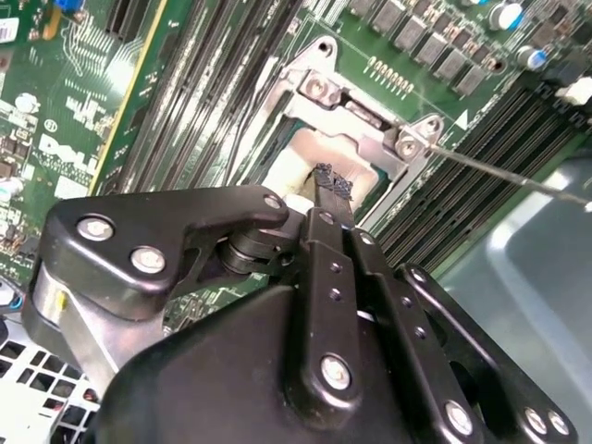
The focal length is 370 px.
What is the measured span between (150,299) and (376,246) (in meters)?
0.08

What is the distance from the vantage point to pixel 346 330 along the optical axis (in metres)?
0.07

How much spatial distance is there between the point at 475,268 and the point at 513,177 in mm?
83

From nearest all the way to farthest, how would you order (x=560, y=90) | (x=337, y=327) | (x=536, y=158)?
(x=337, y=327), (x=560, y=90), (x=536, y=158)

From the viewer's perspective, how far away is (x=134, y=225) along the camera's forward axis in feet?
0.25

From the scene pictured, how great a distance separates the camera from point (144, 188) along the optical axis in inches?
6.61

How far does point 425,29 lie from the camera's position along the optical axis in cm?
13.1

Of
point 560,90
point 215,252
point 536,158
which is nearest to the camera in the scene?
point 215,252

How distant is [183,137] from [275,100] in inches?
1.65

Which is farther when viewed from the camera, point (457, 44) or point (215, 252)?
point (457, 44)

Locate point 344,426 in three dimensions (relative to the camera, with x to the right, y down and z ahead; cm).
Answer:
(0.8, 3.5, 6.2)

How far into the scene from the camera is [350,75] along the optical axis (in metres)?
0.14

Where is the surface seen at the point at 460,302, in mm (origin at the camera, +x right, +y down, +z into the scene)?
(83, 42, 183)

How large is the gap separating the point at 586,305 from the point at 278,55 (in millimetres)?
149

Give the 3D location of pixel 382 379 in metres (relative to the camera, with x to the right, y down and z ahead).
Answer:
(0.018, 0.033, 0.076)

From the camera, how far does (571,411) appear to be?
0.399 ft

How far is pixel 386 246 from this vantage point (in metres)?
0.19

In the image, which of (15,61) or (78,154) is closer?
(15,61)

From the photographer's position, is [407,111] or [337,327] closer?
[337,327]

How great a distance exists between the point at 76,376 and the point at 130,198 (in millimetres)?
223

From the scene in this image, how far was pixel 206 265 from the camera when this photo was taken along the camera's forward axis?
10.4 cm

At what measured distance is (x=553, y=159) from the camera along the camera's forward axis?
6.43 inches

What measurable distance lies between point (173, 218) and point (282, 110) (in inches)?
3.28
